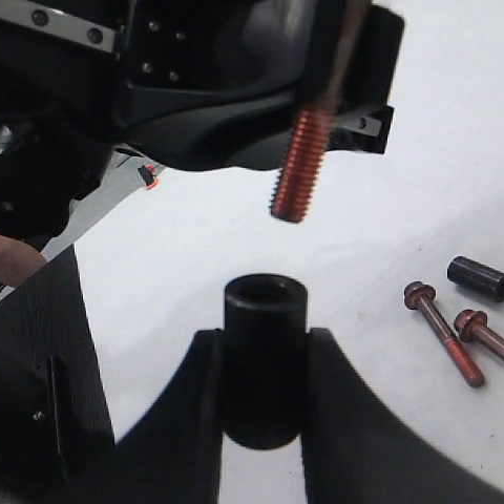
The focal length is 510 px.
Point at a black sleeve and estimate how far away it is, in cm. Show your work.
Location: (265, 352)
Opposite edges: (257, 450), (263, 274)
Apparent size = √((263 - 257)² + (450 - 274)²) = 176 px
Physical size ≈ 3.7 cm
Depth = focal length × physical size / apparent size = 510 × 3.7 / 176 = 10.7 cm
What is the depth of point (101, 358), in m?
0.480
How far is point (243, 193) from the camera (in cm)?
54.4
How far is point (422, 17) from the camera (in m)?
0.593
